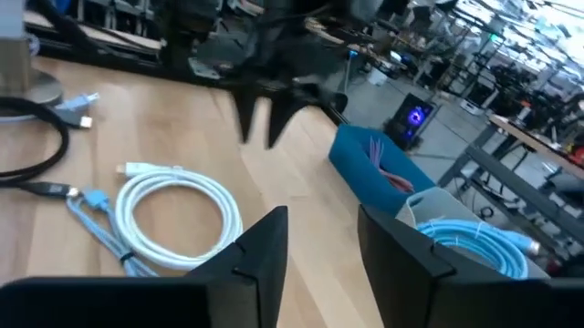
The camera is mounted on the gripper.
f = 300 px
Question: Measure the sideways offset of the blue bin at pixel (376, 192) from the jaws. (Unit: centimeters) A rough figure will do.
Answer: 12 right

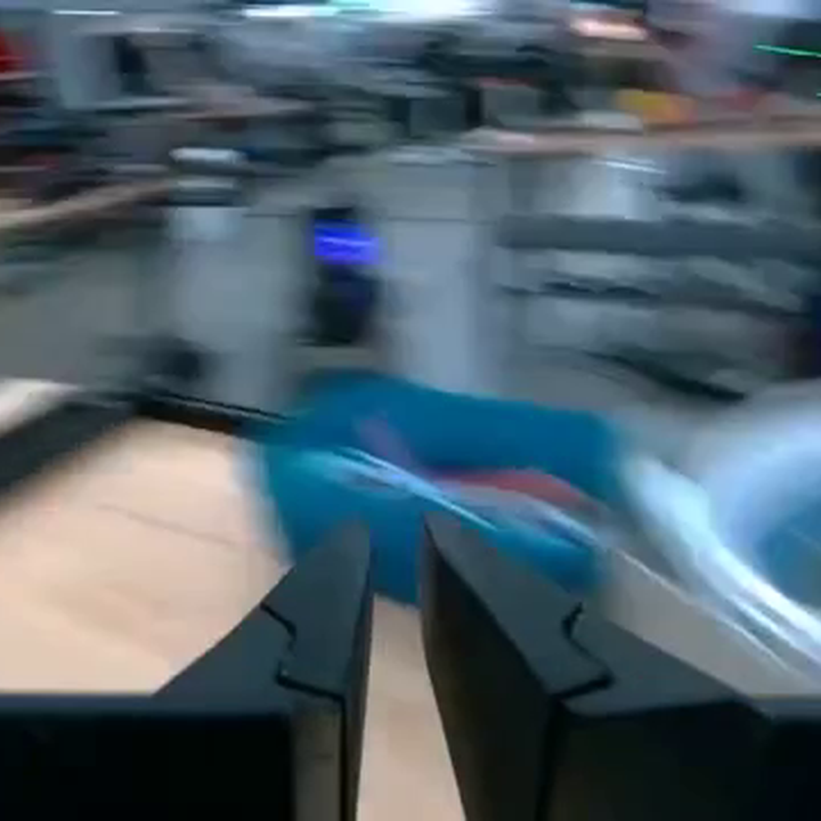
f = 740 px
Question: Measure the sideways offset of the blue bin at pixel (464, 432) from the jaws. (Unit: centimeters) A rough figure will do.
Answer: 8 right

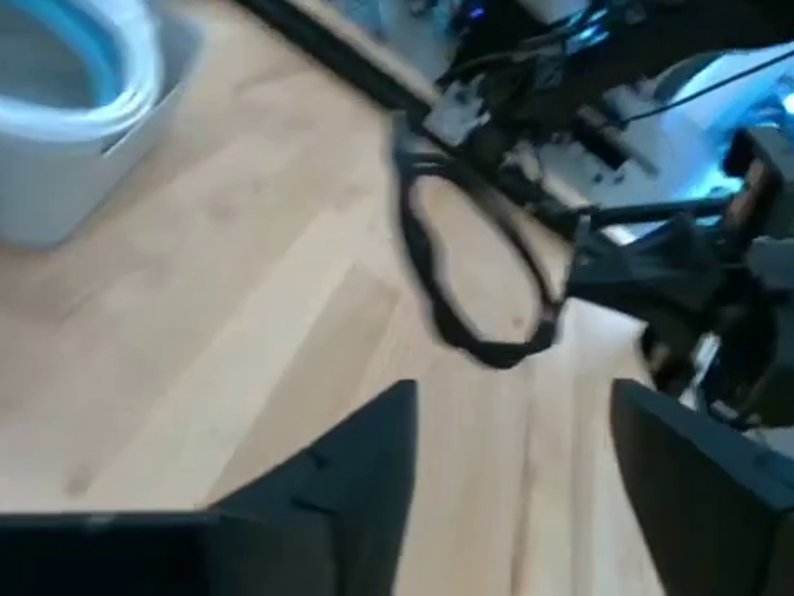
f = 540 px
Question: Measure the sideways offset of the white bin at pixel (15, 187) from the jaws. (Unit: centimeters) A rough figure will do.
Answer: 24 left

